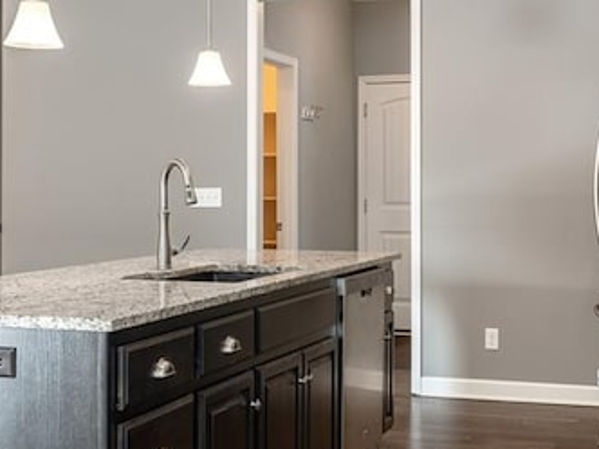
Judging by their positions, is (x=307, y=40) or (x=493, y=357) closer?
(x=493, y=357)

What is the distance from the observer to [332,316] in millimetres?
4047

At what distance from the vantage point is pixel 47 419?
8.20ft

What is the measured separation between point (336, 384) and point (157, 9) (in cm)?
324

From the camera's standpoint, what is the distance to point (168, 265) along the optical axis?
3.89 meters

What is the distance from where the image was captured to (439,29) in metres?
6.00

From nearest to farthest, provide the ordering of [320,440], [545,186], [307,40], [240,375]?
[240,375]
[320,440]
[545,186]
[307,40]

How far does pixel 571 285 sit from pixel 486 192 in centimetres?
67

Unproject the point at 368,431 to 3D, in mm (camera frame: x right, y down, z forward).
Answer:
(281, 839, 4445)

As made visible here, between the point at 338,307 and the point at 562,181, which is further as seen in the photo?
the point at 562,181

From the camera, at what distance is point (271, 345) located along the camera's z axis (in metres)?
3.42

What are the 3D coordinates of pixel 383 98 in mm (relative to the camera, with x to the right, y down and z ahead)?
(682, -1026, 8815)

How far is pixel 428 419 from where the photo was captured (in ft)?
17.9

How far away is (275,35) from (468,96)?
5.70 feet

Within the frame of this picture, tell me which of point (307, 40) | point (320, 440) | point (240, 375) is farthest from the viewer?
point (307, 40)

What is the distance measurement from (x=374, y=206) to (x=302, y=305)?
17.0 ft

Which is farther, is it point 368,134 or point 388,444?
point 368,134

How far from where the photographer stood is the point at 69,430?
2.48m

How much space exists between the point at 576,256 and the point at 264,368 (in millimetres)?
2897

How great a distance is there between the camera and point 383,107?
8810mm

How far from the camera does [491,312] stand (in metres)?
5.96

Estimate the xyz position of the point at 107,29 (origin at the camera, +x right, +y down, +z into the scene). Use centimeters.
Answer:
(-117, -119, 659)

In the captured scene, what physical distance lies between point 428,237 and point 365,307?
5.69 ft
